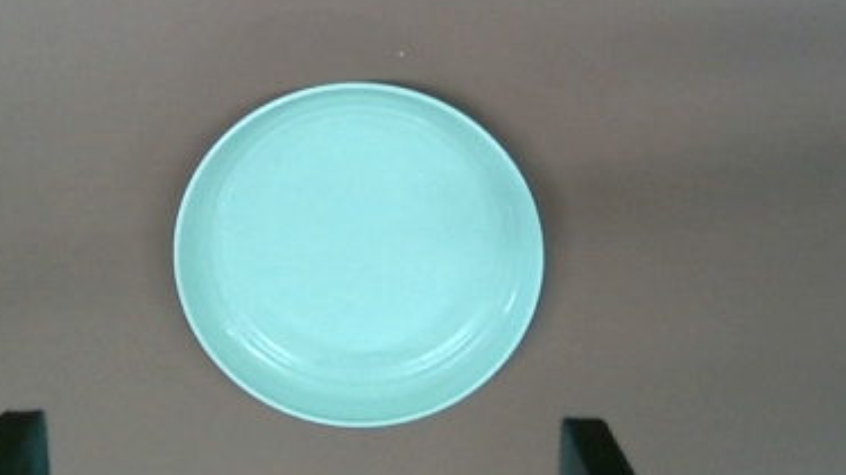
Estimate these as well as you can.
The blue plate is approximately 202 millimetres in width.
